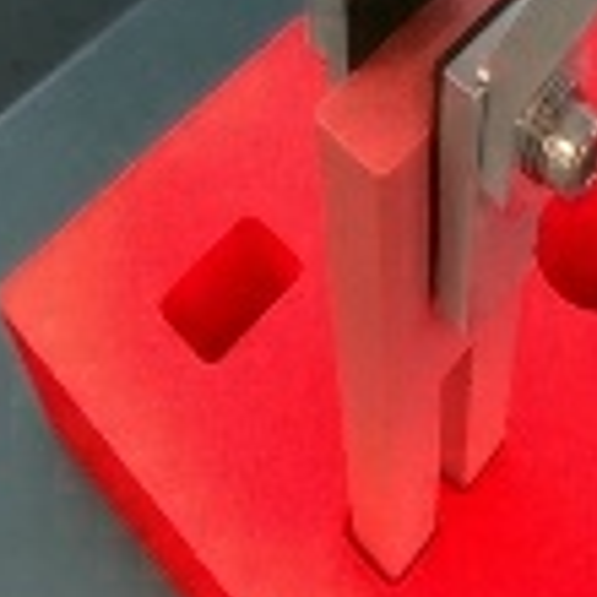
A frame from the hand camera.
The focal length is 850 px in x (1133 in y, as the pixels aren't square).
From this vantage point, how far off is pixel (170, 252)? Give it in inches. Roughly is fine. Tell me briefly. The range from the camera to pixel (170, 252) is 10in.
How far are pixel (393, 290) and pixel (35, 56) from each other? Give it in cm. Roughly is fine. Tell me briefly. As the crow flies, pixel (393, 290) to pixel (35, 56) is 26cm.
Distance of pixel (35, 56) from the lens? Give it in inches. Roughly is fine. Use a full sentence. Seen from the camera, pixel (35, 56) lies at a depth of 14in.
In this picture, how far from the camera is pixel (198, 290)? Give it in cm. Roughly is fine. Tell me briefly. The distance from the camera to pixel (198, 290) is 24cm.
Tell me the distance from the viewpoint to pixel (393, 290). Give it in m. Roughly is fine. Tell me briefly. Pixel (393, 290) has a depth from the camera of 0.13m.
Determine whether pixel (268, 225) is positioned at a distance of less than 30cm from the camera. Yes
